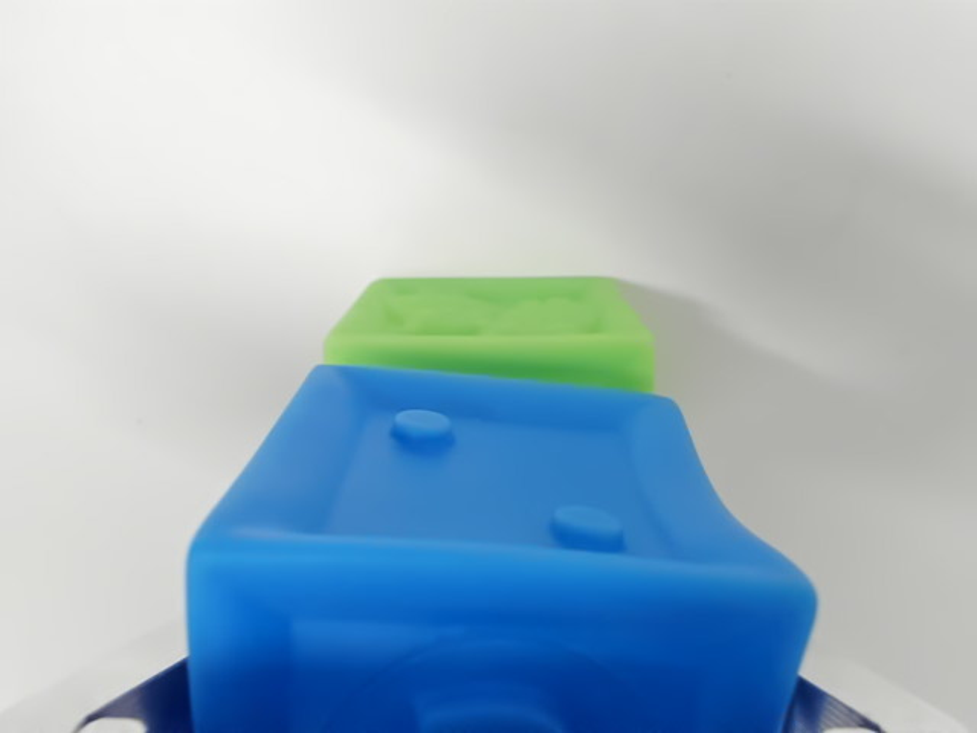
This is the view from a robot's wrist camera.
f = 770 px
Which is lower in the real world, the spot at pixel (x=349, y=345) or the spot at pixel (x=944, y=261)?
The spot at pixel (x=944, y=261).

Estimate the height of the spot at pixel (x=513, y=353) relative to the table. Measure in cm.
5.1 cm.

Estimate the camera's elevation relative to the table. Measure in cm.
17.3 cm.

